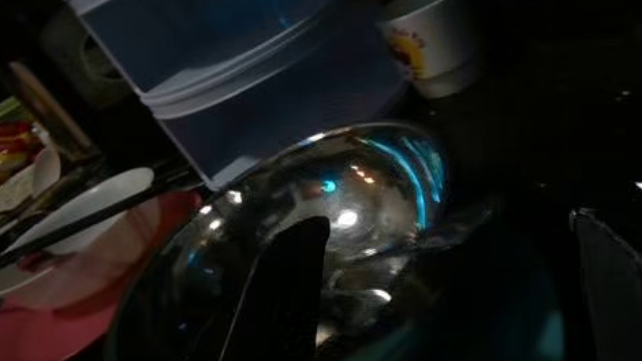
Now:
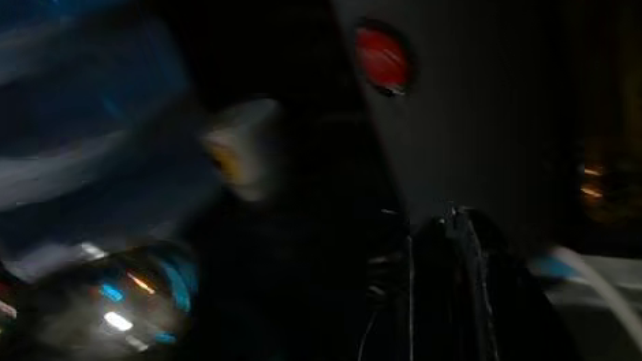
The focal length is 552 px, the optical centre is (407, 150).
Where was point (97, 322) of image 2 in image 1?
[321, 220]
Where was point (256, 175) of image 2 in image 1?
[446, 65]
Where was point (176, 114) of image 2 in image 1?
[351, 3]
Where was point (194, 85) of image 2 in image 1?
out of view
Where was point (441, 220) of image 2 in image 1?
on the gripper
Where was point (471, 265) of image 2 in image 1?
on the gripper
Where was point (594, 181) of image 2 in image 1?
out of view
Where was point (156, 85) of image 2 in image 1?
out of view
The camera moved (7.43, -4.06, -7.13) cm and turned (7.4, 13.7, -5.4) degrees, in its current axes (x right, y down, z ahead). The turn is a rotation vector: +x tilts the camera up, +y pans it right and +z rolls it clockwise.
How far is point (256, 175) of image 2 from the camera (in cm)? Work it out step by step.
Match in image 1: (446, 65)
Lens distortion: small
With the camera's turn undone = (446, 65) rotated by (-7.4, -13.7, 5.4) degrees = (318, 134)
Disparity in x = 318 - 256 = 62 px
Pixels from centre = 318 - 407 = -89 px
Depth = (focal length · move right - pixels from centre · move ahead) / disparity = (552 · 7.43 - (-89) · (-7.13)) / 62 = (4101.36 - 634.57) / 62 = 3466.79 / 62 = 55.9 cm
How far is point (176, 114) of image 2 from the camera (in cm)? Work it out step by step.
Match in image 1: (351, 3)
Lens distortion: small
With the camera's turn undone = (351, 3) rotated by (-7.4, -13.7, 5.4) degrees = (227, 61)
Disparity in y = 61 - 114 = -53 px
Pixels from centre = 61 - 150 = -89 px
Depth = (focal length · move down - pixels from centre · move ahead) / disparity = (552 · (-4.06) - (-89) · (-7.13)) / (-53) = (-2241.12 - 634.57) / (-53) = -2875.69 / (-53) = 54.3 cm
